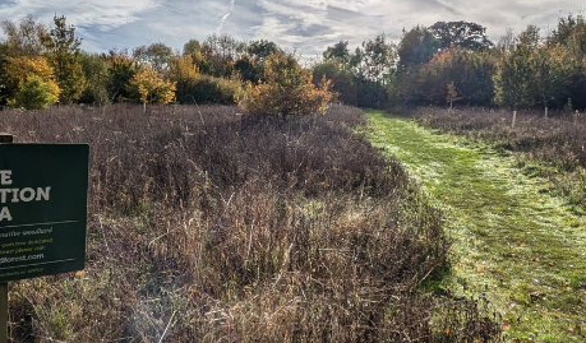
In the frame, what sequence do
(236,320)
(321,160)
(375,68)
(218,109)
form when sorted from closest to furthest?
(236,320)
(321,160)
(218,109)
(375,68)

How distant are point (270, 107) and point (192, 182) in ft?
34.8

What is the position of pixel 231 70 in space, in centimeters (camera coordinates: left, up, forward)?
(597, 927, 4630)

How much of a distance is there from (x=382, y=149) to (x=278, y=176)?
8.09m

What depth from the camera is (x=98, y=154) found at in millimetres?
8377

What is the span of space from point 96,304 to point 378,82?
5655 centimetres

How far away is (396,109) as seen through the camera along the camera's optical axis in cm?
5061

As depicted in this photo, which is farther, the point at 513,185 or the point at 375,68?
the point at 375,68

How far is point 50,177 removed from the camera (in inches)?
67.4

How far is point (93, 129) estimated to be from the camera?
12.3 m

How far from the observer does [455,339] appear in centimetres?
354

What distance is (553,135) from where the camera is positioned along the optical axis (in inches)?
703

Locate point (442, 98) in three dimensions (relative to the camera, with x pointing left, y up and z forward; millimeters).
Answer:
(-14624, 6733, 47094)

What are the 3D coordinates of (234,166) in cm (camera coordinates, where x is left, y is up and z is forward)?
(109, 3, 851)

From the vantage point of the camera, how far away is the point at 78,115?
16.7 m

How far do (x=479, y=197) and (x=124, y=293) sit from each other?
357 inches

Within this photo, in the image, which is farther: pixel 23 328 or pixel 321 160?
pixel 321 160

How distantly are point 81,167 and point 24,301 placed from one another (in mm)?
2460

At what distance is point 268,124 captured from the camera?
614 inches

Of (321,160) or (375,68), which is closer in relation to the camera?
(321,160)

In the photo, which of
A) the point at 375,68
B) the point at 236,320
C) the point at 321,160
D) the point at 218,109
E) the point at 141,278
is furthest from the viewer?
the point at 375,68

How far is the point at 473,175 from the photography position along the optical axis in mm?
13380

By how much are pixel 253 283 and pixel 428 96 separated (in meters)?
48.1
